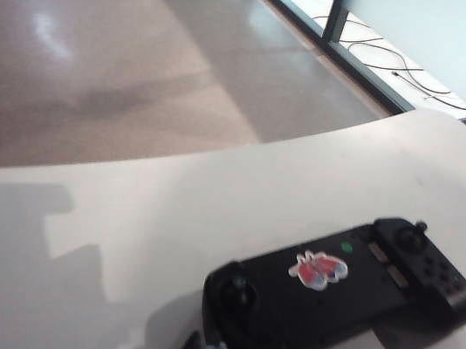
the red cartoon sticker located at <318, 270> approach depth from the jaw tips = 19 centimeters
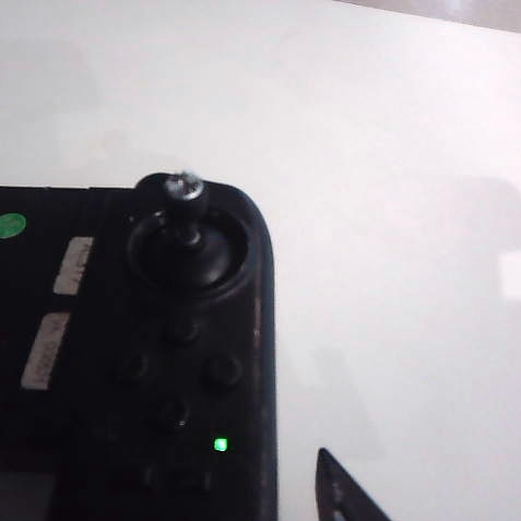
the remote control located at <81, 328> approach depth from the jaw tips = 2 centimeters
